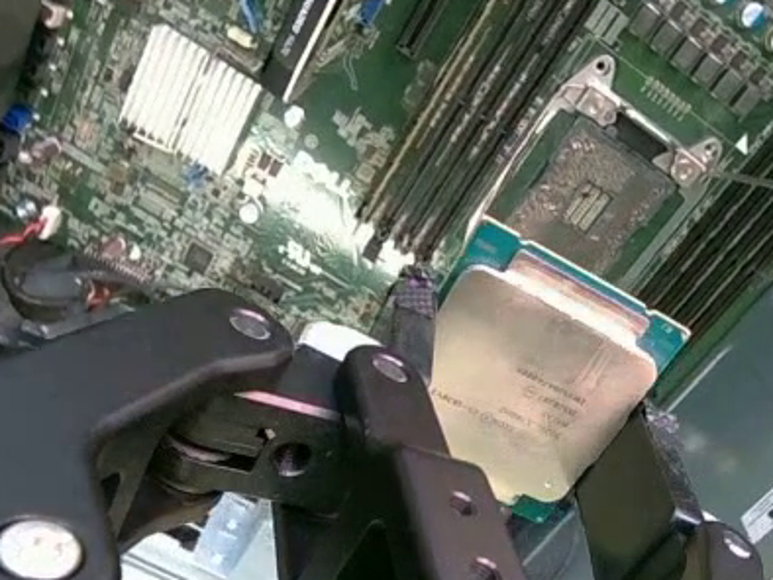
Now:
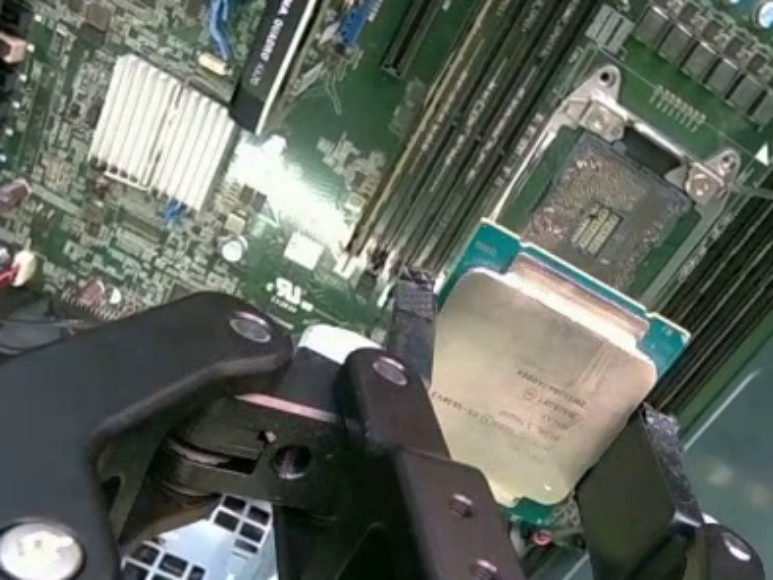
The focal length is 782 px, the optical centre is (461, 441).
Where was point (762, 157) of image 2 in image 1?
[741, 146]
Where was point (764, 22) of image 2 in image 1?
[746, 22]
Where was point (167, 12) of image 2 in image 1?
out of view
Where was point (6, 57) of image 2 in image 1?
[48, 22]
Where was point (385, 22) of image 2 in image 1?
[401, 6]
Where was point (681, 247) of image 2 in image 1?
[665, 227]
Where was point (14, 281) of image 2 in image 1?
[40, 234]
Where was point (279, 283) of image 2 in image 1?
[290, 246]
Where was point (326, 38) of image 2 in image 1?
[350, 16]
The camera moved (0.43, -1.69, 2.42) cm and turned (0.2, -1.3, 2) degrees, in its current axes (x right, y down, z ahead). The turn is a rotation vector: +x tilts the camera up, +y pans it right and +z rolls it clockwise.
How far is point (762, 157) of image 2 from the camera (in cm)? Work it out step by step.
In image 1: (741, 146)
Lens distortion: small
Corrected for the turn = (741, 146) rotated by (-0.2, 1.3, -2) degrees = (750, 137)
Parallax in y = 137 − 157 = -20 px
Pixels from centre = 137 − 441 = -304 px
Depth = (focal length × move down − pixels from centre × move ahead) / parallax = (782 × (-1.69) − (-304) × 2.42) / (-20) = (-1321.58 − (-735.68)) / (-20) = -585.9 / (-20) = 29.3 cm
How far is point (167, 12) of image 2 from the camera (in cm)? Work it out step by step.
In image 1: out of view, so can't triangulate
Depth by eye ≈ 26.8 cm
